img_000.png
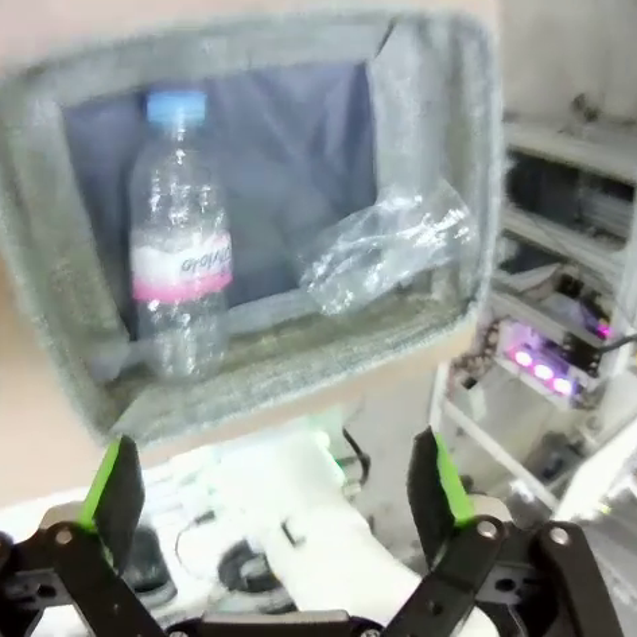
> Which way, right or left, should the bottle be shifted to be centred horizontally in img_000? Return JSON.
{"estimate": "right"}
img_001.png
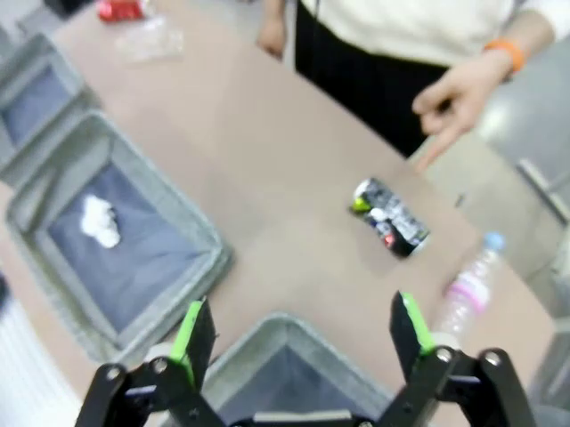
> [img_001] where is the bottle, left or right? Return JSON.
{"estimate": "right"}
